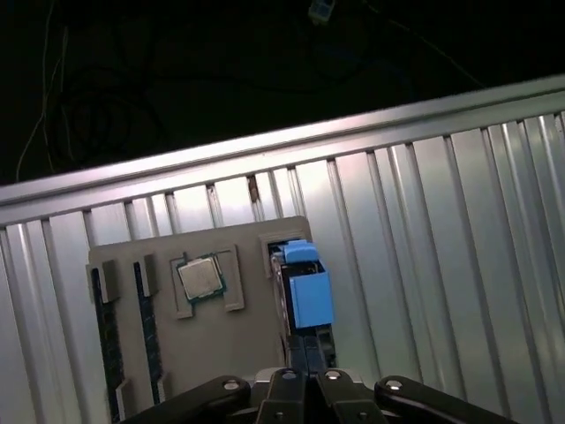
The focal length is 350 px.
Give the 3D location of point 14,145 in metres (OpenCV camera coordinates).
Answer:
(-0.883, -0.235, 1.137)

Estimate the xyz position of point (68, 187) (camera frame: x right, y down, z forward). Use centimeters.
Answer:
(-20.3, -2.7, 32.8)

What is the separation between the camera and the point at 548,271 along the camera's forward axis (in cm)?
34.7

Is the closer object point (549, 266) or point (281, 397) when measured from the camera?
point (281, 397)

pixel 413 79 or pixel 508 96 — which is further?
pixel 413 79

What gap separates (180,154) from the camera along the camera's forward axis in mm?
332

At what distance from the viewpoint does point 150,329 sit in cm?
30.9

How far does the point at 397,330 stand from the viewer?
33.9 centimetres

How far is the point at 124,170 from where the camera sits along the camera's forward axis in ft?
1.081

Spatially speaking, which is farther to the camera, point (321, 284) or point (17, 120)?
point (17, 120)

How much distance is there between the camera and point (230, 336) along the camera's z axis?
0.325 metres

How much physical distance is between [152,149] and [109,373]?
3.109 ft

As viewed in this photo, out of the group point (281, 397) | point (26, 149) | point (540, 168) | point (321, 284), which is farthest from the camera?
point (26, 149)

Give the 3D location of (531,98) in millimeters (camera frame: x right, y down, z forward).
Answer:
(254, -121, 352)

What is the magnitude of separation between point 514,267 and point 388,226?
0.134 meters

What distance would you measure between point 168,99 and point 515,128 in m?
1.034

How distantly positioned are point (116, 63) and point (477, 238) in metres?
1.200

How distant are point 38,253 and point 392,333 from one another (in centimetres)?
34.7

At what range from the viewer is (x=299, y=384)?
0.103m

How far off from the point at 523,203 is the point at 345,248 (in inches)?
7.39

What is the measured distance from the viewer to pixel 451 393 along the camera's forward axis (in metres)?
0.340

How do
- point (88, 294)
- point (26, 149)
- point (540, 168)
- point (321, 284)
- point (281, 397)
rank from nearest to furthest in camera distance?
point (281, 397) < point (321, 284) < point (88, 294) < point (540, 168) < point (26, 149)

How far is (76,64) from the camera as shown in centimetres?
113.3
